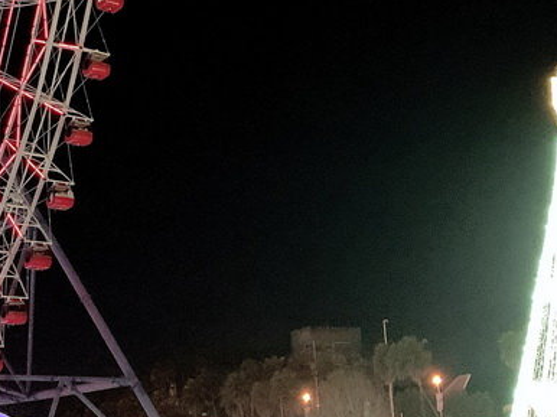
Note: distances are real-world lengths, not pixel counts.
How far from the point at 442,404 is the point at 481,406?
3986mm

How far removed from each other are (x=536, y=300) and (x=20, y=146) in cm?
1158

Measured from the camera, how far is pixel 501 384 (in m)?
67.1

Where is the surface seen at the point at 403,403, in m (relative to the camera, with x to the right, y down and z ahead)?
(7.54, 11.86, 65.07)

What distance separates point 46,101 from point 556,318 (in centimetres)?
1203

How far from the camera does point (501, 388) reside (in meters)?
65.6

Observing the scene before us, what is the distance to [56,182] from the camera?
22968mm

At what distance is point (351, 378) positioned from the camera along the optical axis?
59.1 m

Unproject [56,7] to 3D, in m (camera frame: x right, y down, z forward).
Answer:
(-4.84, -4.38, 21.65)

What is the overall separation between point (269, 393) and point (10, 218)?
149ft

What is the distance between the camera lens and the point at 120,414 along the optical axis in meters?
66.2

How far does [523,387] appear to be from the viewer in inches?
603

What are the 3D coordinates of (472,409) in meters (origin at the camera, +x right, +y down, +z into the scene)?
(10.98, 11.37, 61.08)

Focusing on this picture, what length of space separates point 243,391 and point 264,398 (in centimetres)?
226

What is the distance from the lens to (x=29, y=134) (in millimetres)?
22052

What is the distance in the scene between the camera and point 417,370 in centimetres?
6510

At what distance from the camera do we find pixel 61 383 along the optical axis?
2715 centimetres
